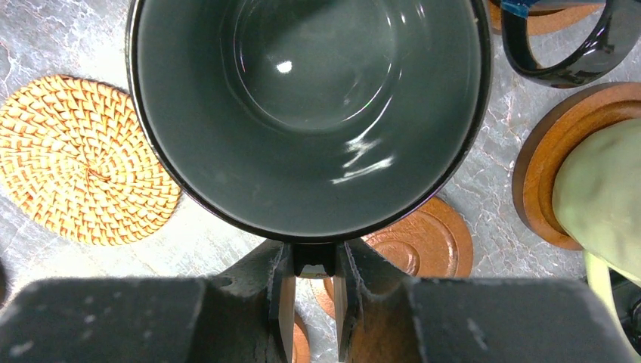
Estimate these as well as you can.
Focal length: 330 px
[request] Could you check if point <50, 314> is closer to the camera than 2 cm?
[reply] no
